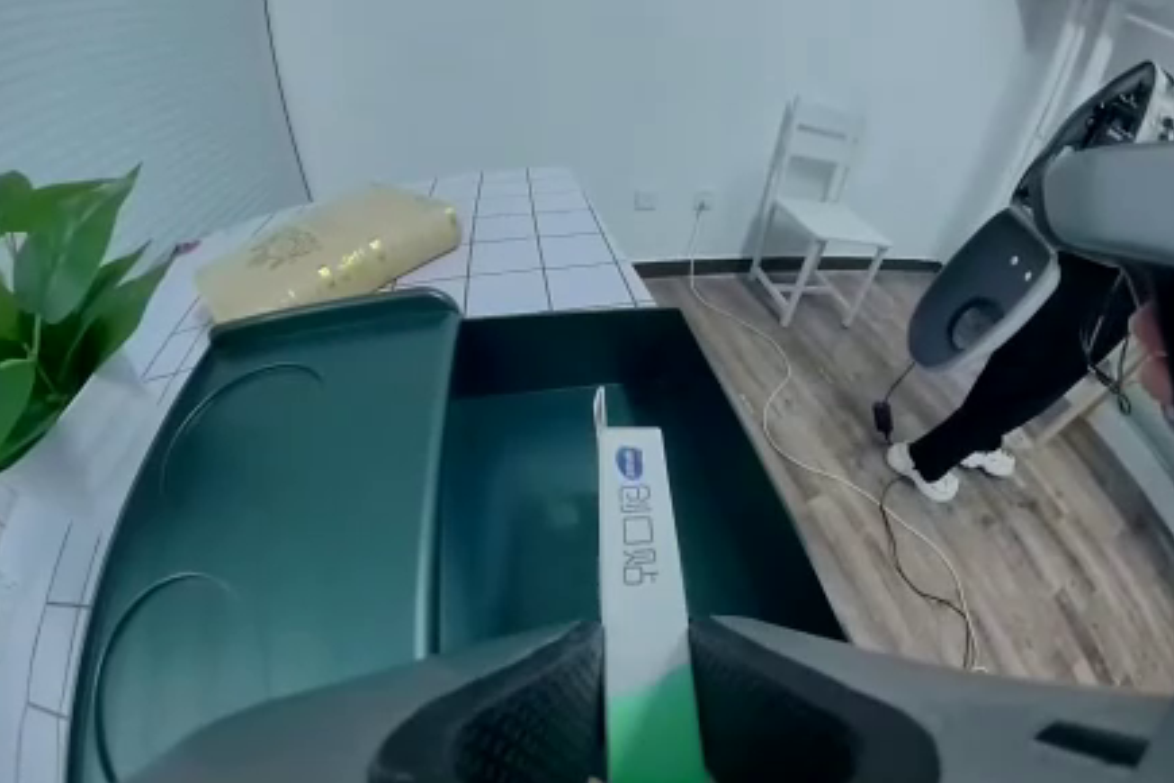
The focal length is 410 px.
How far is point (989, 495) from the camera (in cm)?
127.8
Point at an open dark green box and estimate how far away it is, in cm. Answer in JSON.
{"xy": [549, 522], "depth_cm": 19.5}
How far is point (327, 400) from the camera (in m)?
0.14
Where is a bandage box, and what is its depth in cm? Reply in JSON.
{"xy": [640, 595], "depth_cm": 10.4}
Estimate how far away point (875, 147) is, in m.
1.66
